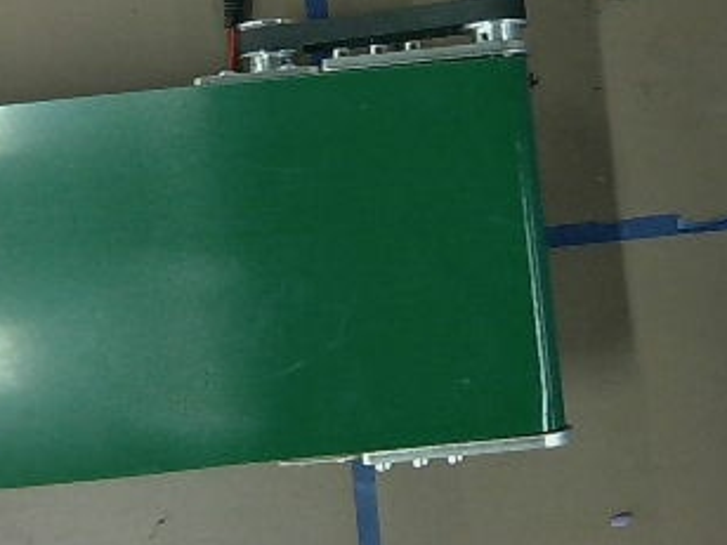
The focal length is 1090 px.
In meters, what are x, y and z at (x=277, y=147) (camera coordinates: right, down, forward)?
(-0.033, -0.049, 0.433)

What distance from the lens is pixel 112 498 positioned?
52.2 centimetres

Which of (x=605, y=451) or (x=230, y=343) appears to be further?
(x=605, y=451)

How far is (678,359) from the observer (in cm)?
48.4

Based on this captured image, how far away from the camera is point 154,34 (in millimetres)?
504

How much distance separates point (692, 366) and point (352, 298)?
0.535 feet

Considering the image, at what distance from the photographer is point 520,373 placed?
42.8cm

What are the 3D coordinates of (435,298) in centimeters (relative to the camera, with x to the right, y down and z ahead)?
(2.8, 1.0, 43.0)

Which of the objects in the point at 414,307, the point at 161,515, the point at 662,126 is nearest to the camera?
the point at 414,307

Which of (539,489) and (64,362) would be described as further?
(539,489)

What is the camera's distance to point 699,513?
1.602 ft

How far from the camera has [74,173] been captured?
1.460 feet

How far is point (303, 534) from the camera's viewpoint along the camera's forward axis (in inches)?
20.14

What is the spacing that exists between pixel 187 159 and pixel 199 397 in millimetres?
93

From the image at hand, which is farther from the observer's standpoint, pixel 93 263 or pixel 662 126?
pixel 662 126

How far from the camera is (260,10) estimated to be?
49.7 cm

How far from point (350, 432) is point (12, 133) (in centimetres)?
17.6

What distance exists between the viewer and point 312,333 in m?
0.437

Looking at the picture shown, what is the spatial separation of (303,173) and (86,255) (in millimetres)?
90

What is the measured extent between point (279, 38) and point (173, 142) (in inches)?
2.41

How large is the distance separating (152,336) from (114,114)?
88 millimetres

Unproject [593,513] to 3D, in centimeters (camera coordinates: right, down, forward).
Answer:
(10.3, 10.8, 49.4)

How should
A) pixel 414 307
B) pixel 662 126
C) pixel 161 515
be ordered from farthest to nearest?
pixel 161 515 > pixel 662 126 > pixel 414 307
